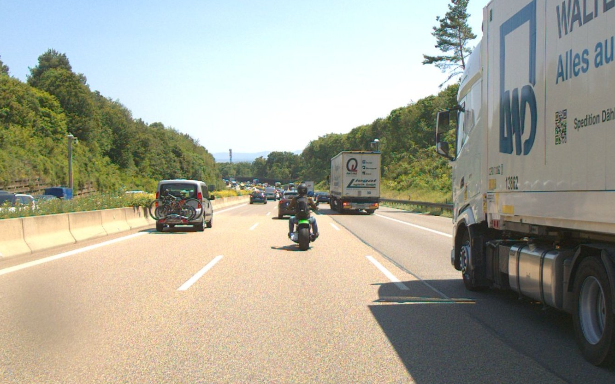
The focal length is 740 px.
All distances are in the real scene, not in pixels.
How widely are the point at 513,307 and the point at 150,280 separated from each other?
19.4 feet

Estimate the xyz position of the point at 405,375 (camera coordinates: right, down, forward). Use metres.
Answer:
(0.80, 1.44, 6.10)

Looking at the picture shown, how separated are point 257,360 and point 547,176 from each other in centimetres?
365

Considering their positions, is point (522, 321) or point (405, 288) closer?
point (522, 321)

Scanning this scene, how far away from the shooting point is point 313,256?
1676cm

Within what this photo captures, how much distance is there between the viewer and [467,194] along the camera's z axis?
11970mm

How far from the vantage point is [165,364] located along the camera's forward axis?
21.2 ft

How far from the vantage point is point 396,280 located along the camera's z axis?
12494 mm

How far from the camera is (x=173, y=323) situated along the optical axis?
828 centimetres

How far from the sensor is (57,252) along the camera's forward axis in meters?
17.6

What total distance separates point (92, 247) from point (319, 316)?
11774 millimetres

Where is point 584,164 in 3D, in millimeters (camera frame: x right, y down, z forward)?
(2572, -244, 6886)

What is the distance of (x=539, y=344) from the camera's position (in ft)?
24.2

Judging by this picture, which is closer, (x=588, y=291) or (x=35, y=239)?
(x=588, y=291)

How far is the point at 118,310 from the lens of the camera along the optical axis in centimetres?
919

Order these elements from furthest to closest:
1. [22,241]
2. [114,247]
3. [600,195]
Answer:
[114,247]
[22,241]
[600,195]

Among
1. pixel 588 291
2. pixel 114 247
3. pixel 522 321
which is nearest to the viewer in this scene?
pixel 588 291

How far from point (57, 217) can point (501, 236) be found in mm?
13203

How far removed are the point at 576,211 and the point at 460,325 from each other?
1.92 metres

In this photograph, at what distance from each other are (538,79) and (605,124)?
6.33 ft

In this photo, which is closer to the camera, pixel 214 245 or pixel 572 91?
pixel 572 91

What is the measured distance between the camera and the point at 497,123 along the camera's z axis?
9.95 metres

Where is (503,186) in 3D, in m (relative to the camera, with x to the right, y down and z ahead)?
(2.52, -0.07, 9.57)
